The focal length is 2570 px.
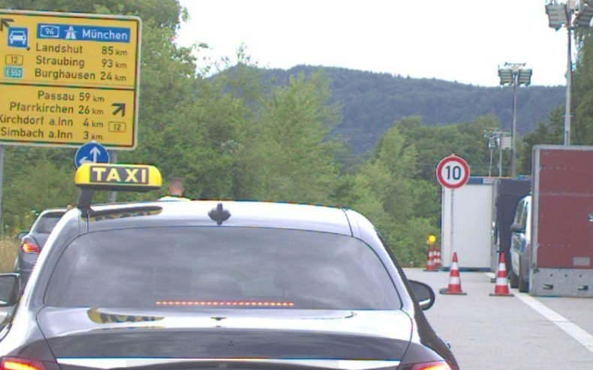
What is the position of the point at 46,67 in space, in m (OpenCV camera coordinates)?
(-5.45, -2.55, 56.31)

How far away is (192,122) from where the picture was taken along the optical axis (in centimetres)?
6589

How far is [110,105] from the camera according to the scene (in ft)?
185

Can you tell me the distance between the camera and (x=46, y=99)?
56.3 m

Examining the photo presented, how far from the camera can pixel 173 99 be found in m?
69.5

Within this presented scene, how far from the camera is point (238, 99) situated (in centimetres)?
6789

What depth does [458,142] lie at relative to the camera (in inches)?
1824

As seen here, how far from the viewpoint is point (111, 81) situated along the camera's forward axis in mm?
56447

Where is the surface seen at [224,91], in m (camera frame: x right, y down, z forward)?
(-1.94, -2.49, 69.11)

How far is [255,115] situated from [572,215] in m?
23.1

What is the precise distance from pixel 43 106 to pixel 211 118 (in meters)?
11.1

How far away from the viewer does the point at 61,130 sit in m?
56.3

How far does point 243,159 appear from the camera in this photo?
64772mm

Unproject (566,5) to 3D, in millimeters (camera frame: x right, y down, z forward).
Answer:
(4830, -3185, 45932)
